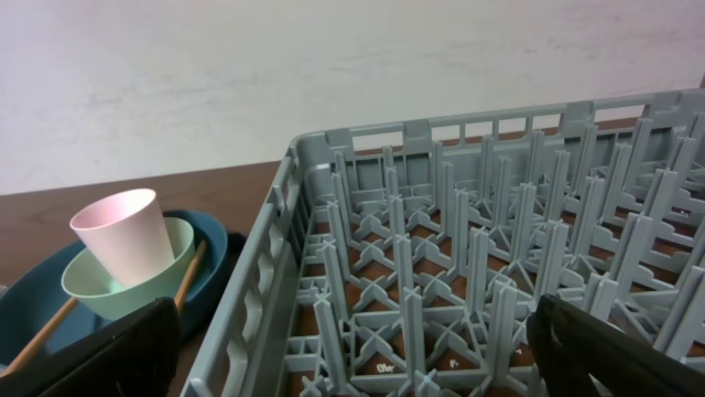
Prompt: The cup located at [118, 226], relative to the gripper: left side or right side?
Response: left

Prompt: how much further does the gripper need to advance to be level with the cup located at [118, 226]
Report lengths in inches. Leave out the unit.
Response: 8

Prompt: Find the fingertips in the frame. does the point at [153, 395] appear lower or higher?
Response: lower

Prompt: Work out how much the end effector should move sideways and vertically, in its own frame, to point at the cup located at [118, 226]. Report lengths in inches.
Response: left 8, down 3

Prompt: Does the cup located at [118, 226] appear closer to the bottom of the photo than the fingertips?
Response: no

